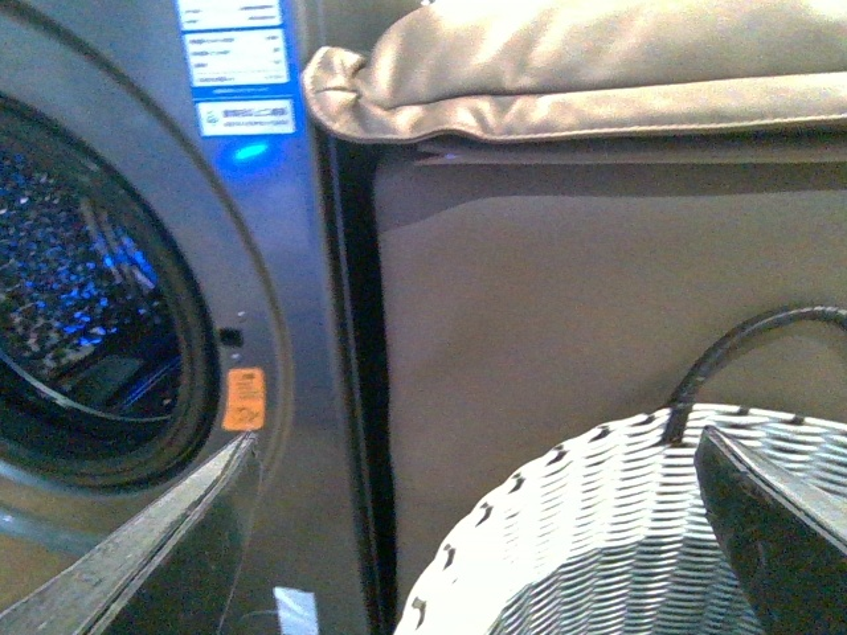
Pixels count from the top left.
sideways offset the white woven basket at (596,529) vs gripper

Right by 11.7 cm.

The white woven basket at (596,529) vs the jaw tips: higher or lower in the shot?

Lower.

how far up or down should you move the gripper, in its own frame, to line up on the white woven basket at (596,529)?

Down by 25.2 cm.

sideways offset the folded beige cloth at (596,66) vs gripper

Right by 8.7 cm.

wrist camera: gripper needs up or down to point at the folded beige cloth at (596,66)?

Up.

